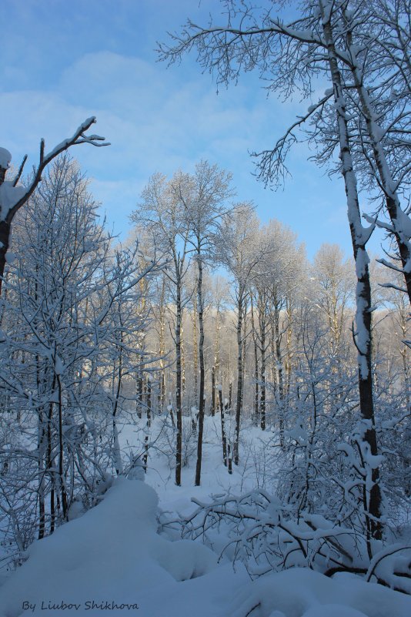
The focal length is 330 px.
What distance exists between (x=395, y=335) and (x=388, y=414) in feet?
63.3

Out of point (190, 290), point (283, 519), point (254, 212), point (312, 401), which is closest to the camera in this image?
point (283, 519)

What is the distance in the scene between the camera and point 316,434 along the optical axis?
17.0ft

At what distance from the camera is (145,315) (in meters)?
5.16

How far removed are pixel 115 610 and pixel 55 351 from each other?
2.51 metres

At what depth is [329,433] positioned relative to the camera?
5664mm

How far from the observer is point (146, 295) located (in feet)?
17.9

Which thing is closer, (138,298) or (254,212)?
(138,298)

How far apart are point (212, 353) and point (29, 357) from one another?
2595 centimetres

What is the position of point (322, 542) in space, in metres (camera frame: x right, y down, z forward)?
(0.70, 1.40, 1.98)

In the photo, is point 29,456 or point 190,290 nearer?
point 29,456

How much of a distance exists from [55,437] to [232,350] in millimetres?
29268

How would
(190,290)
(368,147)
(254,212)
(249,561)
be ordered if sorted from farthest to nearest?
1. (190,290)
2. (254,212)
3. (368,147)
4. (249,561)

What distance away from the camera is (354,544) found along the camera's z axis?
2082 mm

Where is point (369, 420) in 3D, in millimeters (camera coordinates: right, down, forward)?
(1512, 1032, 3057)

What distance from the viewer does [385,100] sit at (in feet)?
15.4

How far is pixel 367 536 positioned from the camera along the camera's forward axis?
2.40 meters

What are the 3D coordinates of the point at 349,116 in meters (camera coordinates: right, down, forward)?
(1.60, -2.13, 3.67)

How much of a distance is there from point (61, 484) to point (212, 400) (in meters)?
23.5

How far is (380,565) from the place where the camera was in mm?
1772

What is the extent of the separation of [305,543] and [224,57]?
5.62m

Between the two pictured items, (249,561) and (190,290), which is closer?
(249,561)

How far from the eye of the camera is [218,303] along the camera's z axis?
24734mm
